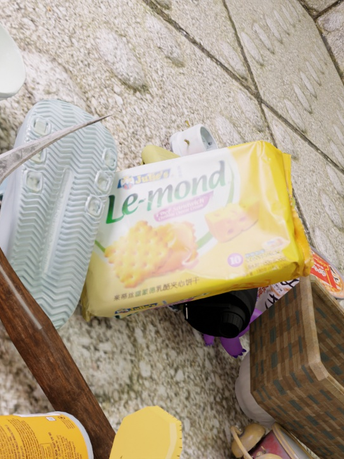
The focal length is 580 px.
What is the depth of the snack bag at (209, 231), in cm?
60.8
